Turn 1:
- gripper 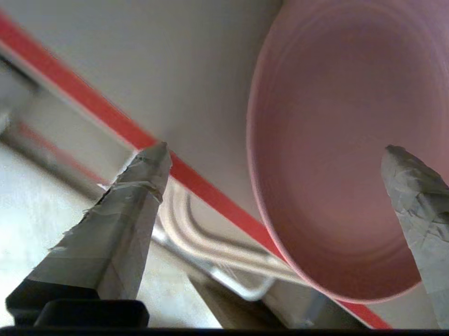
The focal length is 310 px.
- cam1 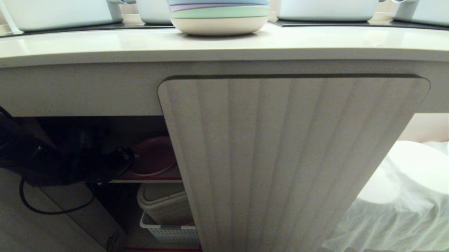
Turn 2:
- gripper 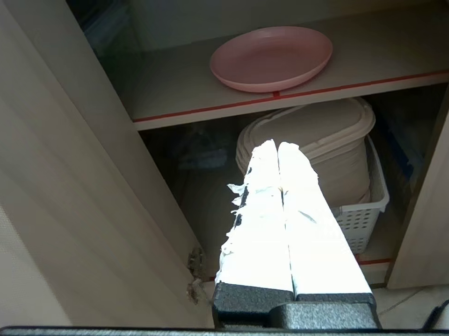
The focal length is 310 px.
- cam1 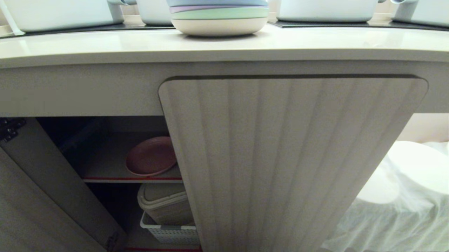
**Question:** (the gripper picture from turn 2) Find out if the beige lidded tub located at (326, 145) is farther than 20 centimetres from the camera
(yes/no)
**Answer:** Yes

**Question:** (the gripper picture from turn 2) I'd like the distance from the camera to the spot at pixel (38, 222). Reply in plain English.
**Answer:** As far as I can tell, the spot at pixel (38, 222) is 28.3 centimetres from the camera.

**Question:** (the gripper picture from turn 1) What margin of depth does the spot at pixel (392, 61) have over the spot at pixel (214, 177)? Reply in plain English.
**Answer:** The spot at pixel (392, 61) sits deeper in the scene than the spot at pixel (214, 177), by 3.3 centimetres.

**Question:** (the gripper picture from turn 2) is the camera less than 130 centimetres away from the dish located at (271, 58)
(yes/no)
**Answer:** Yes

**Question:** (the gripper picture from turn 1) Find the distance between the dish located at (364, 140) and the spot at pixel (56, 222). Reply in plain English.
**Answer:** The segment joining the dish located at (364, 140) and the spot at pixel (56, 222) has a length of 56.0 centimetres.

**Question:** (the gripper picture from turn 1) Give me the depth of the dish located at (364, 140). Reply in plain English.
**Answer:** Along the camera's viewing axis, the dish located at (364, 140) is 17.9 centimetres out.

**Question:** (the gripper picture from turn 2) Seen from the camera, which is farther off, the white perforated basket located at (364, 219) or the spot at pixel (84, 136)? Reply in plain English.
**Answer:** Of the white perforated basket located at (364, 219) and the spot at pixel (84, 136), the more remote from the camera is the white perforated basket located at (364, 219).

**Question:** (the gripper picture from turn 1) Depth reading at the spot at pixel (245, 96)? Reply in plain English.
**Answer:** Along the camera's viewing axis, the spot at pixel (245, 96) is 14.5 centimetres out.

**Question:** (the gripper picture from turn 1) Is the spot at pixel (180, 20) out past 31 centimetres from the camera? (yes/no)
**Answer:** No

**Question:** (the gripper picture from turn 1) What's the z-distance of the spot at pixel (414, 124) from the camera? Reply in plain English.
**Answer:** From where the picture was taken, the spot at pixel (414, 124) is about 19.3 centimetres away.

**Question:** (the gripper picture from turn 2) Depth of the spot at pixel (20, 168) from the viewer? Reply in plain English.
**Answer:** The photo places the spot at pixel (20, 168) at a depth of 27.1 centimetres.

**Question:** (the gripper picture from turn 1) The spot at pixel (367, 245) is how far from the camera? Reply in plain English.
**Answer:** Along the camera's viewing axis, the spot at pixel (367, 245) is 18.3 centimetres out.

